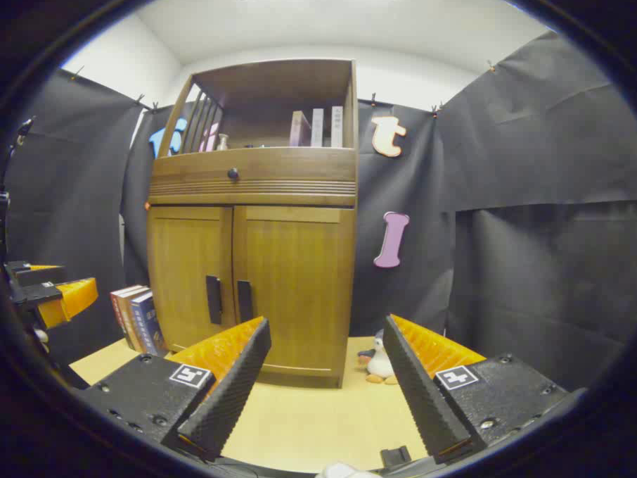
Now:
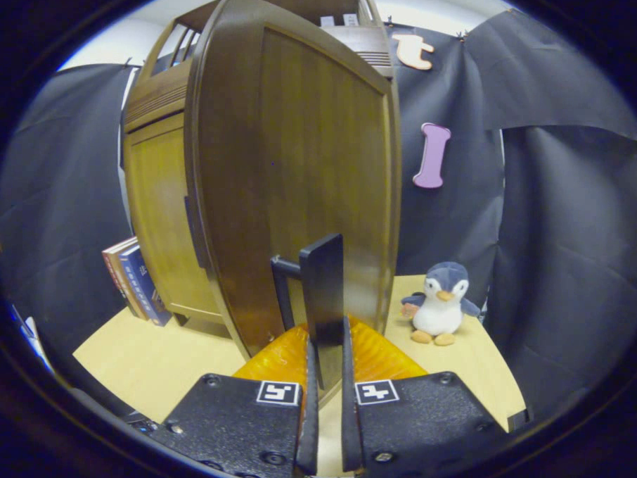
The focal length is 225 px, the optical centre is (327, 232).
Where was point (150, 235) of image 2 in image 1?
[165, 292]
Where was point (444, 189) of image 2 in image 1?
[401, 267]
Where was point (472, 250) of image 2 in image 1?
[425, 315]
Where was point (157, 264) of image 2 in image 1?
[167, 314]
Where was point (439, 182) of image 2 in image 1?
[396, 262]
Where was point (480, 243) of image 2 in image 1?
[433, 309]
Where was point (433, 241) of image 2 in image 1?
[389, 308]
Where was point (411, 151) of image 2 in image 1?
[374, 236]
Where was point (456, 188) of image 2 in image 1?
[412, 265]
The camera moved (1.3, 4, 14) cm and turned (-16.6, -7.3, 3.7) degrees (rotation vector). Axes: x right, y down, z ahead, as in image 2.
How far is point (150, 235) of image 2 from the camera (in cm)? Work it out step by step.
In image 1: (165, 292)
Lens distortion: too large to triangulate
Estimated depth ≈ 27.5 cm
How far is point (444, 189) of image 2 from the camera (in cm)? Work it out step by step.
In image 1: (401, 267)
Lens distortion: too large to triangulate
Estimated depth ≈ 57.6 cm
